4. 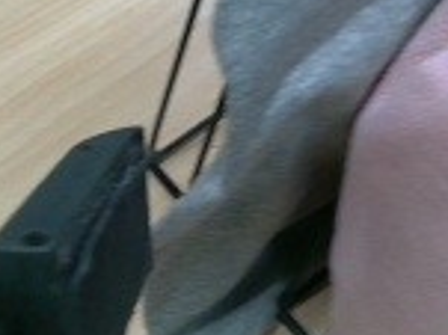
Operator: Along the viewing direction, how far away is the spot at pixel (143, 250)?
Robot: 100 millimeters
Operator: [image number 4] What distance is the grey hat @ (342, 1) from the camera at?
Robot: 151 millimeters
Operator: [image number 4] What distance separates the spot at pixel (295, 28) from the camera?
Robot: 148 millimeters
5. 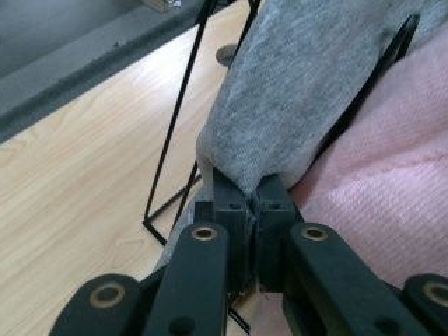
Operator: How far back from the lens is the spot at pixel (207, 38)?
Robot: 402 millimeters
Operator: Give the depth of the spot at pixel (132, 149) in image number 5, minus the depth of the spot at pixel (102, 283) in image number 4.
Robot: 216 millimeters
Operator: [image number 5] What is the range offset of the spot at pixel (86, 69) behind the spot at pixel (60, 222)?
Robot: 994 millimeters
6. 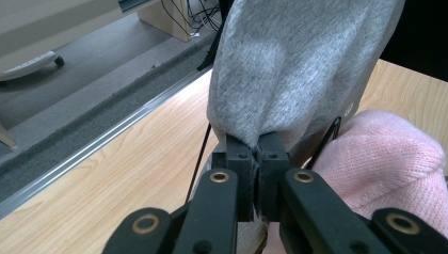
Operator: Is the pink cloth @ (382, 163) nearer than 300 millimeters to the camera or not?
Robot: yes
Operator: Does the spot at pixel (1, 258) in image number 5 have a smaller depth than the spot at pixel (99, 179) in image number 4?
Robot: no
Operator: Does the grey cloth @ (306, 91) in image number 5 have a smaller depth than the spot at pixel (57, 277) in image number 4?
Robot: no
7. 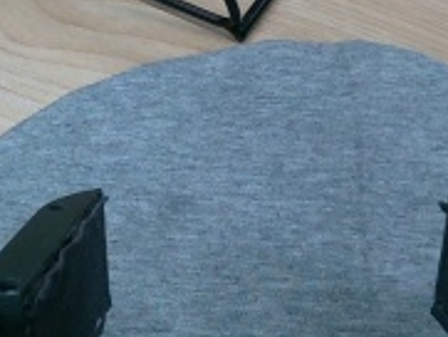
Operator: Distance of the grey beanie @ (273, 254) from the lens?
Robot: 131 millimeters
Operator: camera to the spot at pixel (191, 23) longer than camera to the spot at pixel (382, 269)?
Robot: yes
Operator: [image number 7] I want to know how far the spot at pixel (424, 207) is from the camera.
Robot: 135 millimeters
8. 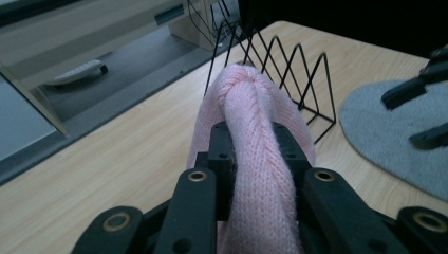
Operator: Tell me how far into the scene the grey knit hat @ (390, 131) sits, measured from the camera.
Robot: 366 millimeters
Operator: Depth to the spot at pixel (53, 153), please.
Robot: 1255 millimeters
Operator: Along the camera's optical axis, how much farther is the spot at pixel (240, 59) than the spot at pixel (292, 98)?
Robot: 121 millimeters
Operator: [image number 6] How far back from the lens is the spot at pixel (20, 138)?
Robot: 1134 millimeters
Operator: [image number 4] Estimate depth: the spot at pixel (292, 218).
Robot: 232 millimeters
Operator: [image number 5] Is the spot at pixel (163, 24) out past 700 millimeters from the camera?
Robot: yes
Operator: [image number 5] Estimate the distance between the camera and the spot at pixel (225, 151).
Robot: 93 millimeters
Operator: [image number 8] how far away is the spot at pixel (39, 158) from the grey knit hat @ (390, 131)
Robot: 1550 millimeters
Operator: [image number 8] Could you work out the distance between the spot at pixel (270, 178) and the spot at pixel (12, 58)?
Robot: 1390 millimeters
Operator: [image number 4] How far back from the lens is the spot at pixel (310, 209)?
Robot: 234 millimeters
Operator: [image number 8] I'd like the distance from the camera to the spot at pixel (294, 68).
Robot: 520 millimeters
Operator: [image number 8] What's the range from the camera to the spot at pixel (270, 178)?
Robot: 75 millimeters
